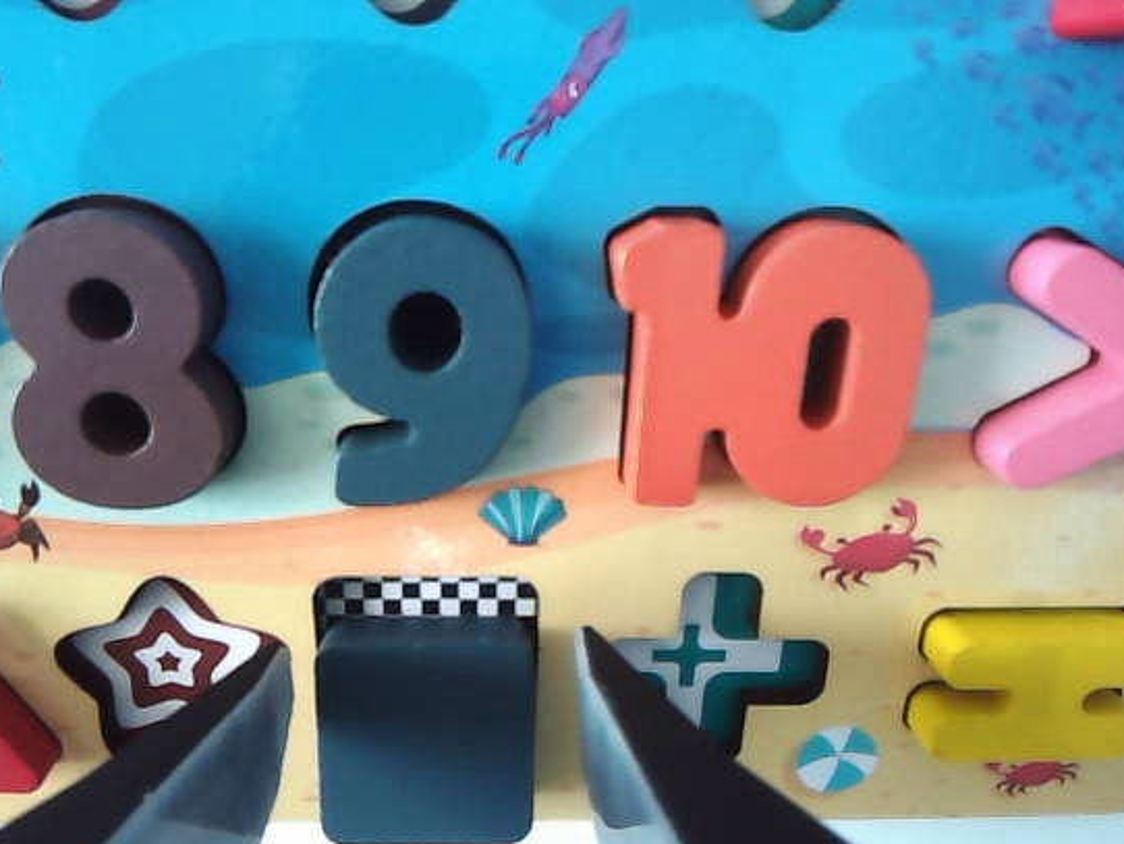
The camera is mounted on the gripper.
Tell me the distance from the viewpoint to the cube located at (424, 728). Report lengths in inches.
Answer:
The camera is 5.5 in from the cube located at (424, 728).
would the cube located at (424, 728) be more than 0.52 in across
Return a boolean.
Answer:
true
